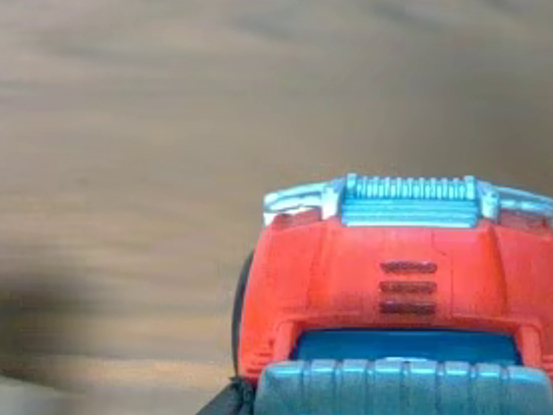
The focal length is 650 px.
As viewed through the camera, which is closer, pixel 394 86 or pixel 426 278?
pixel 426 278

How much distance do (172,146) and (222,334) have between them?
137 mm

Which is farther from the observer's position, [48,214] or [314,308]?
[48,214]

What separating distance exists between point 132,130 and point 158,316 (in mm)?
135

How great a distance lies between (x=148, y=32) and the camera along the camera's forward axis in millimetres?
504

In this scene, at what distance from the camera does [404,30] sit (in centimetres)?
46.9

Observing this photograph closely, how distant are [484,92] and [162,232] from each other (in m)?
0.237

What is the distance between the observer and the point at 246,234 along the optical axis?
1.404ft

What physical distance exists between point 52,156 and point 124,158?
5.0 centimetres

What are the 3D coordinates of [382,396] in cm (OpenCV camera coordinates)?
(1.3, 2.3, 8.0)

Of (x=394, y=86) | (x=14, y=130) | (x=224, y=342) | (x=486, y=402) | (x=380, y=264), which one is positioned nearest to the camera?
(x=486, y=402)

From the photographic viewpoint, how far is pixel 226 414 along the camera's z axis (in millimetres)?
83

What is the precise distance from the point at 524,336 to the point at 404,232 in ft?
0.079

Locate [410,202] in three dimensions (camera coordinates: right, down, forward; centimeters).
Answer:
(2.2, -0.1, 10.3)

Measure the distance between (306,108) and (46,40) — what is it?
205 mm

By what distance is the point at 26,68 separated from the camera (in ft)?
1.670

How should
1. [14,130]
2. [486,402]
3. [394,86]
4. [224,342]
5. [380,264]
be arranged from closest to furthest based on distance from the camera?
1. [486,402]
2. [380,264]
3. [224,342]
4. [394,86]
5. [14,130]

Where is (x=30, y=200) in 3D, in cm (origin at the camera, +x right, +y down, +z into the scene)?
(-15.8, -0.5, 46.5)

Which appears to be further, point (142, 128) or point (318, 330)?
point (142, 128)

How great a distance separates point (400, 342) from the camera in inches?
3.55

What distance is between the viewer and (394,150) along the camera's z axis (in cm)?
43.3

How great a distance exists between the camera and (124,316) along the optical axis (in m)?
0.422

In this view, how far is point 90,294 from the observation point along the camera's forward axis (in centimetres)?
43.1
